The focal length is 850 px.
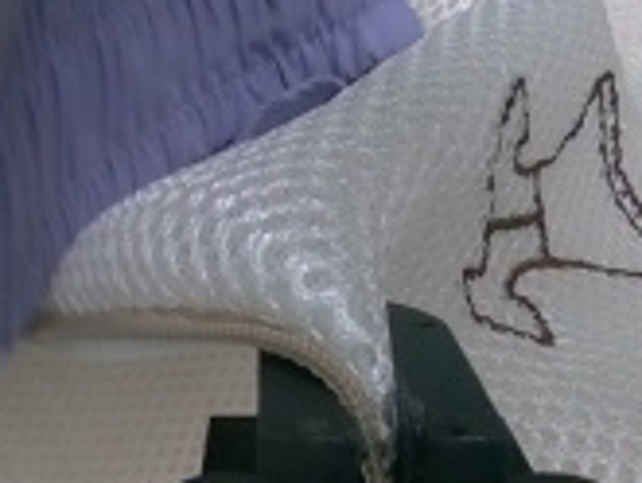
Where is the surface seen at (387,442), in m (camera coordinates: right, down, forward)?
(0.007, 0.020, 0.085)

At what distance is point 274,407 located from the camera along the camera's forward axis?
8.3 cm

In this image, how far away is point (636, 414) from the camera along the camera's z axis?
18.5 centimetres

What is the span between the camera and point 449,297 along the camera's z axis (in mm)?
192

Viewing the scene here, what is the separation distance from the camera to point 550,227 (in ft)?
0.687

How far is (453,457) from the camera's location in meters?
0.076

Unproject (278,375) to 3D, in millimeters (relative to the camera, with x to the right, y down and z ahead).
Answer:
(-5, 14, 88)

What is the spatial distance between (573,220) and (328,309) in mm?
139

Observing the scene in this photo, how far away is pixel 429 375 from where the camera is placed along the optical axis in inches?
3.46

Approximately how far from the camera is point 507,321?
19.5cm

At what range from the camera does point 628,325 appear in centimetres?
20.1

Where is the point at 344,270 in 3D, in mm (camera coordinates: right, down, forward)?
(2, 3, 92)

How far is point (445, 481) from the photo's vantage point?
0.076 m
